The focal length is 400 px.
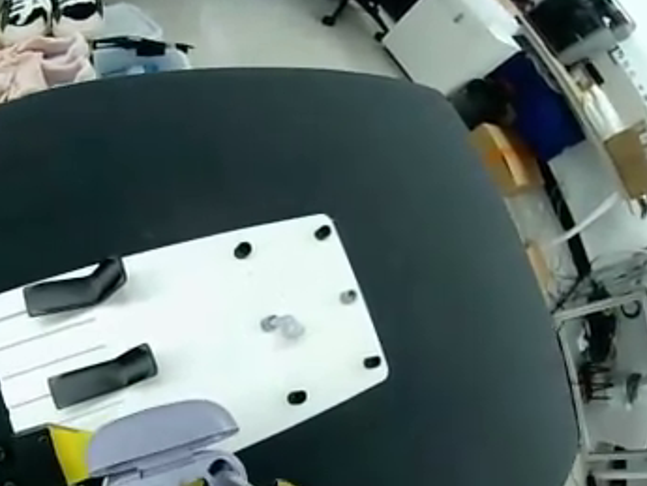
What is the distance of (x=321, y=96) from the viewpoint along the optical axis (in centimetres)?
45.7

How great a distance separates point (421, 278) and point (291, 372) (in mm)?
193

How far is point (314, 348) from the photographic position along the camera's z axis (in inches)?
12.19

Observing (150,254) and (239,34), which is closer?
(150,254)

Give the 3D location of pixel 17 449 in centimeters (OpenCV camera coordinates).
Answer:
(-9.0, 5.8, 8.0)

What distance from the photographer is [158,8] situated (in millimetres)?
1491

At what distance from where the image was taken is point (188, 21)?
153.1cm

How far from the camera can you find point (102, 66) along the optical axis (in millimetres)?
965

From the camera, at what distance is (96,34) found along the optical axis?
0.605m

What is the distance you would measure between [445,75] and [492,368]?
200.4 centimetres

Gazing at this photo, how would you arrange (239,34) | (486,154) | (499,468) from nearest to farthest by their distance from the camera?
(499,468), (239,34), (486,154)

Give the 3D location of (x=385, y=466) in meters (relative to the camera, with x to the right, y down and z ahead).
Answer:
(0.064, 0.196, 0.315)

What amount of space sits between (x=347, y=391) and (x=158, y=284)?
0.175m

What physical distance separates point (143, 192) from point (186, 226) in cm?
4.6

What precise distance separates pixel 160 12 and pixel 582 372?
3120 mm

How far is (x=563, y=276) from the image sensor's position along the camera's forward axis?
2.429 metres

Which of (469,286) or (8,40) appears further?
(8,40)

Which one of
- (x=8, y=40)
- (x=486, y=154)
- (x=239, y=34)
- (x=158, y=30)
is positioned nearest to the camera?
(x=8, y=40)

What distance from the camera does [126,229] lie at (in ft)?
0.904

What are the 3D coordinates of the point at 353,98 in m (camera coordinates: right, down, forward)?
(0.044, -0.187, 0.489)

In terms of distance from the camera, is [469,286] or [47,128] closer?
[47,128]

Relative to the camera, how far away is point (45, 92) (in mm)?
285

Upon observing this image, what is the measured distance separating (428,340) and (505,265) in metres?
0.223
